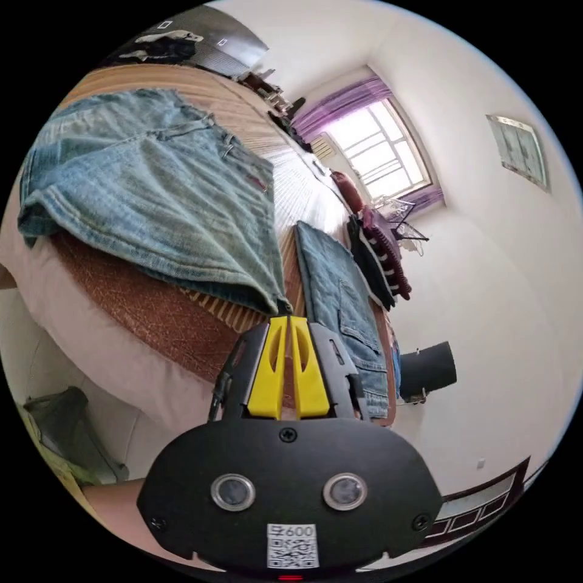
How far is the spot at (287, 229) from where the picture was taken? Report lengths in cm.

about 63 centimeters

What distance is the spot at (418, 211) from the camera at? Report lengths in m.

about 4.89 meters

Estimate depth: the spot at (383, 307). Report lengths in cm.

about 139 centimeters

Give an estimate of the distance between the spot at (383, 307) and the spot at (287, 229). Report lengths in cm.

about 119 centimeters

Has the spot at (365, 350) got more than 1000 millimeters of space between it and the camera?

no

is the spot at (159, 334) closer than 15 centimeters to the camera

no

